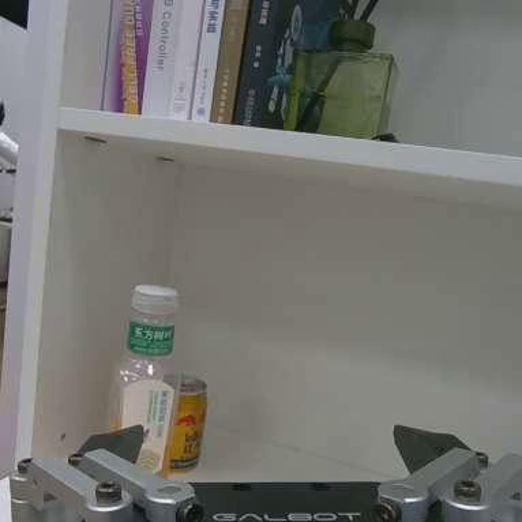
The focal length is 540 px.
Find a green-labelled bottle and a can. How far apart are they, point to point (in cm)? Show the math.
Green-labelled bottle: pixel (146, 389), depth ≈ 47.1 cm
Can: pixel (187, 420), depth ≈ 56.1 cm
Difference in the image plane ≈ 5.3 cm
Depth difference = 56.1 - 47.1 = 9.0 cm
Distance = sqrt(difference in the image plane^2 + depth difference^2) = sqrt(5.3^2 + 9.0^2) = 10.4 cm
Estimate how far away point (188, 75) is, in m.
0.466
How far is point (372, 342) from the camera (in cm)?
62.8
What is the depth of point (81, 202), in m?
0.507
